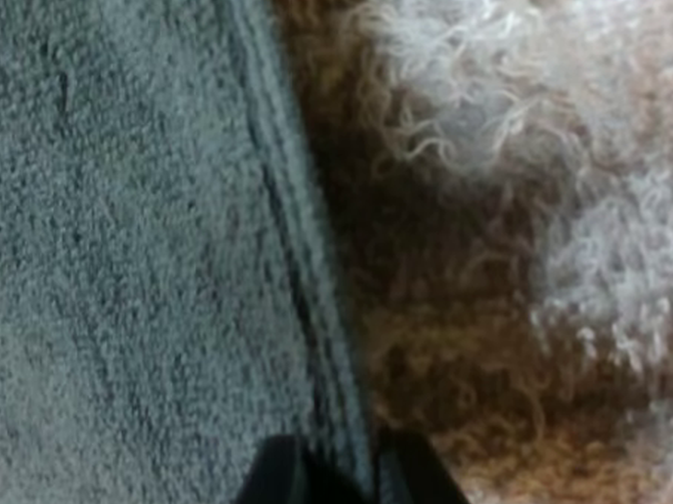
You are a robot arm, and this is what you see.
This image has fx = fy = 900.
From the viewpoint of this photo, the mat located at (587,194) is 115mm away.
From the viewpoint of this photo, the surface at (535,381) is 126mm away.
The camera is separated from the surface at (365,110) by 121mm.
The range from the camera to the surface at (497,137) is 116mm.
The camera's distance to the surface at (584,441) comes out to 127mm.
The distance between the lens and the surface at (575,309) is 120mm.
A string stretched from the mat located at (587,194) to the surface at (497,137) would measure 13mm.
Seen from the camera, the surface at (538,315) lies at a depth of 122mm.
